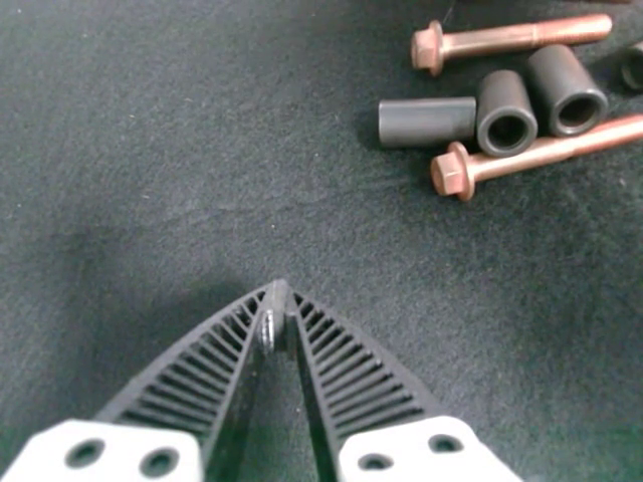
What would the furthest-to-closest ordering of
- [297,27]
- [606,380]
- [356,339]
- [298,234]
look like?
[297,27]
[298,234]
[606,380]
[356,339]

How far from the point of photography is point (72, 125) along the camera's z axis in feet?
0.676

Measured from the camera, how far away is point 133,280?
17.2cm

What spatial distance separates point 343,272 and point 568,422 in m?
0.081

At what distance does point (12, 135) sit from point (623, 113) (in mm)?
256

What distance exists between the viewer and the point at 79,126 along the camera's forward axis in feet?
0.673

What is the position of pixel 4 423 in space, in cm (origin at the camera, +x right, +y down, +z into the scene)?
(-11.2, 6.5, 16.0)

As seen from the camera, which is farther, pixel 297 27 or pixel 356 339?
pixel 297 27

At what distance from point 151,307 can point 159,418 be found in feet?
0.294

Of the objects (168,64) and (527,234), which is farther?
(168,64)

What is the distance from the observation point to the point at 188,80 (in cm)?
20.4

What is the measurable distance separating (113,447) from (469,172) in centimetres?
12.6

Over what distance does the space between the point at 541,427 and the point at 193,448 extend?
4.14 inches

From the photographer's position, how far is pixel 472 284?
5.91 inches

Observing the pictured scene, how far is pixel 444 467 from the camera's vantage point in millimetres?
74

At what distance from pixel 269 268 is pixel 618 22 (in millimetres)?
167

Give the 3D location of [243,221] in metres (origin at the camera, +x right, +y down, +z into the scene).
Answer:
(-0.030, -0.007, 0.173)

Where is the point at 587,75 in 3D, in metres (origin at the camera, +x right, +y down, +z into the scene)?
(0.088, -0.054, 0.150)

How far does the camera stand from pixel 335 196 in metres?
0.171

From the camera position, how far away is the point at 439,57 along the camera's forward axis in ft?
0.579

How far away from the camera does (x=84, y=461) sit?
0.233 feet

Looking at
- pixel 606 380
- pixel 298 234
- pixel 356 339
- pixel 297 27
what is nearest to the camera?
pixel 356 339
